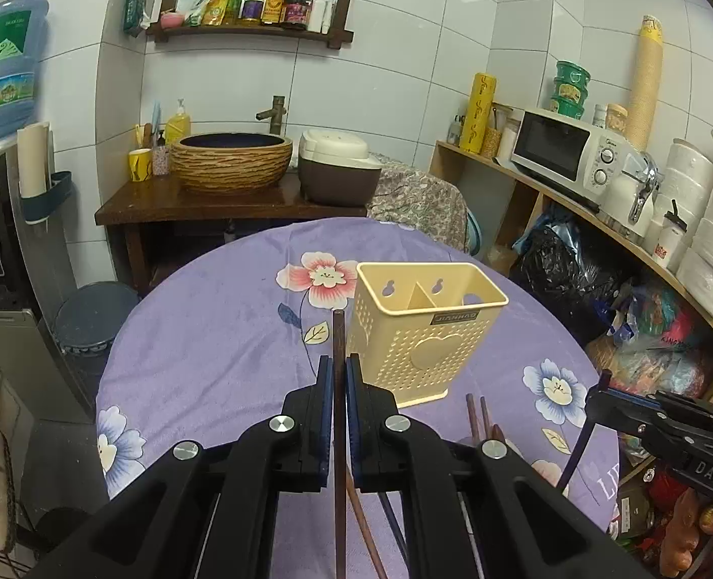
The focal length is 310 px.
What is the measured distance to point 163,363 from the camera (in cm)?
31.2

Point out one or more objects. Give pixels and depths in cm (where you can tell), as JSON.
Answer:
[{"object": "purple floral cloth", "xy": [218, 350], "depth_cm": 35.1}, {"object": "brown chopstick", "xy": [338, 350]}, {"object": "upright cream perforated utensil holder", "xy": [422, 344], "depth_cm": 27.0}]

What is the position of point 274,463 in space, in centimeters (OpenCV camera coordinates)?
(-1.9, 4.3, 6.6)

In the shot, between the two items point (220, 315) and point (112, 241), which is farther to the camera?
point (112, 241)

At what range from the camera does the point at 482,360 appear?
430 mm

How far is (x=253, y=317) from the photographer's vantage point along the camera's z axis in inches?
16.18

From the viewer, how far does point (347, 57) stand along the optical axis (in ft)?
3.18

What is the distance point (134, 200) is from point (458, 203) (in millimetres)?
1016

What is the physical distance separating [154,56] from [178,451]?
130.1 centimetres

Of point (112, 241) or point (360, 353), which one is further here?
point (112, 241)

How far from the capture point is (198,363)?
32.7 cm

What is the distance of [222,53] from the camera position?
0.81 m

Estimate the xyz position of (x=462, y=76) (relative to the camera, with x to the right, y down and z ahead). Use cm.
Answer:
(50.7, -98.3, 113.4)

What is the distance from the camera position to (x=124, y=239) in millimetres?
784

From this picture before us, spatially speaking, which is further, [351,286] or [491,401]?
[351,286]

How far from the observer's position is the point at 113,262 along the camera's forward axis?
749 millimetres

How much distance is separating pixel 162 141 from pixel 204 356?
2.989 ft

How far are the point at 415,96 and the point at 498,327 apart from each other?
3.639ft
